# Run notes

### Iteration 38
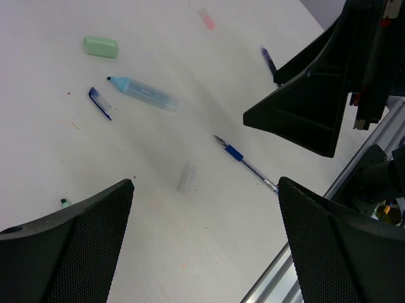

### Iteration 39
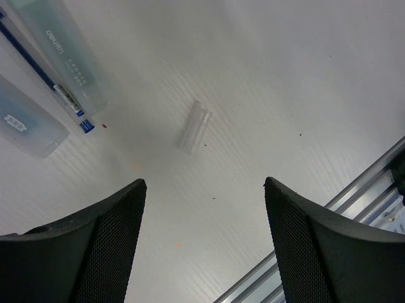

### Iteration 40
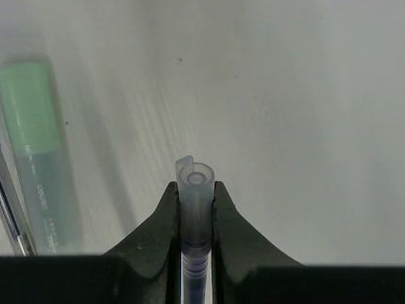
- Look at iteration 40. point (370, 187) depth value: 28.6cm.
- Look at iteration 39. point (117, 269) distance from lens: 10.2cm.
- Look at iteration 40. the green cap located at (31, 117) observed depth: 19.2cm.
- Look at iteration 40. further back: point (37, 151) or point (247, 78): Point (247, 78).
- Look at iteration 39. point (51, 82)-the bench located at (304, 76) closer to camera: Point (51, 82).
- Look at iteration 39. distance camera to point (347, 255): 6.3cm.
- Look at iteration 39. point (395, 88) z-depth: 26.9cm.
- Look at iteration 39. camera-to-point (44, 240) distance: 6.0cm.
